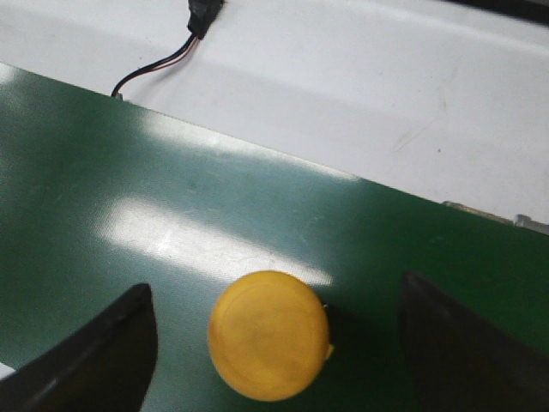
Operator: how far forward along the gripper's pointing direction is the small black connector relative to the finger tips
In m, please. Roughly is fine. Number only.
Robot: 0.25
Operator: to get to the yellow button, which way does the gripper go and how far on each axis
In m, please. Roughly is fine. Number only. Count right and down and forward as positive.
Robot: [0.00, 0.01, 0.01]
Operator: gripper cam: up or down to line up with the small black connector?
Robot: up
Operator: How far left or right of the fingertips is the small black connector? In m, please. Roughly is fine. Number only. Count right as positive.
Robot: -0.06
